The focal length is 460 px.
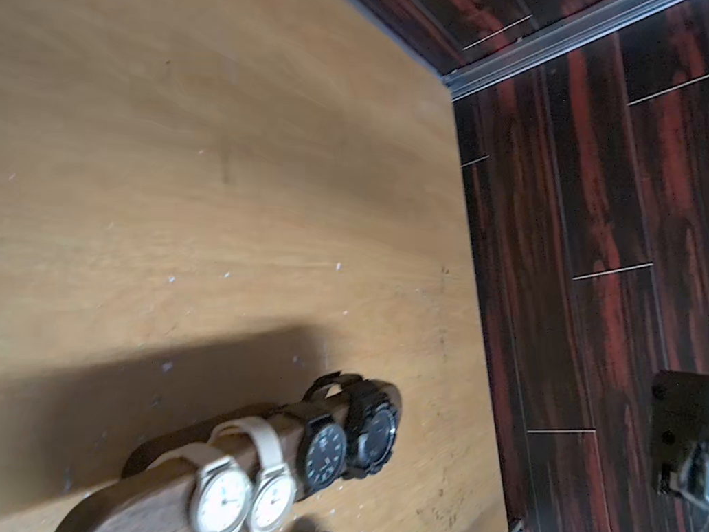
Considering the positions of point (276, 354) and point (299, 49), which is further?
point (299, 49)

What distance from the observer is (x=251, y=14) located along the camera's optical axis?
457 mm

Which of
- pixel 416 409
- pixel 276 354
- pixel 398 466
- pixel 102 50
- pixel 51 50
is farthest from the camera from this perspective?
pixel 416 409

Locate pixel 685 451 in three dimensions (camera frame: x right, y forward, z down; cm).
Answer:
(15.9, 20.3, 8.3)

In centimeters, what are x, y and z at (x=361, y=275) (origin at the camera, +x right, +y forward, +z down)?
(1.0, 51.7, 1.3)

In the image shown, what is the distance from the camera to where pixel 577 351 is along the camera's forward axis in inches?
27.46

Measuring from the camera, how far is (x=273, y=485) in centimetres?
25.3

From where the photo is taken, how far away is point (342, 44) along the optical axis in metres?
0.57

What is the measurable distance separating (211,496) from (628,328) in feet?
2.13

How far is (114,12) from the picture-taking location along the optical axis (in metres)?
0.35

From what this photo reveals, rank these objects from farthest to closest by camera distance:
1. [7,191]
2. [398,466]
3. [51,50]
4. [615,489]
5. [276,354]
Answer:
[615,489], [398,466], [276,354], [51,50], [7,191]

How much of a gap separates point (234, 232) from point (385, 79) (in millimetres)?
360

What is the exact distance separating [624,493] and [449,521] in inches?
11.49

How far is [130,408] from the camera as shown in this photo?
293mm

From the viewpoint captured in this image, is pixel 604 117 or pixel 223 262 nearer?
pixel 223 262

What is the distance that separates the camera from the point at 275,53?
473 mm

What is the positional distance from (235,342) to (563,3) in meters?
0.67

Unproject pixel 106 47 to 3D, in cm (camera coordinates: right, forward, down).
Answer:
(-16.3, 33.5, -13.3)

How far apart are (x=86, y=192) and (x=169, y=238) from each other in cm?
5.6

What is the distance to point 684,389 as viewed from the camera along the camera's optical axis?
0.23 meters

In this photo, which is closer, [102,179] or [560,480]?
[102,179]

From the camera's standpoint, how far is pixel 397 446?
0.51 meters

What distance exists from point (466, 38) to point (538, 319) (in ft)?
1.42
